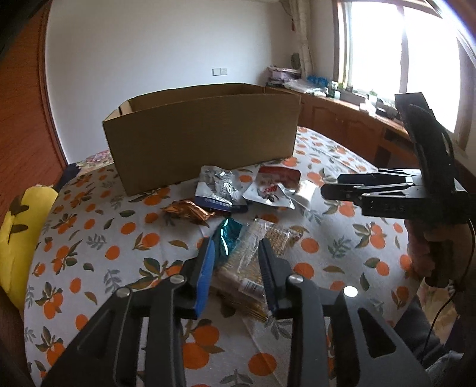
### Do you know how wide the copper wrapper is, in mm? Digits only.
22

### How far would I have to move to get from the copper wrapper near (182, 208) to the cardboard box near (161, 136) in a straight line, in mm? Digits only.
100

### Along the viewing direction, how far away is the cardboard box near (161, 136), in mm? Digits only.
216

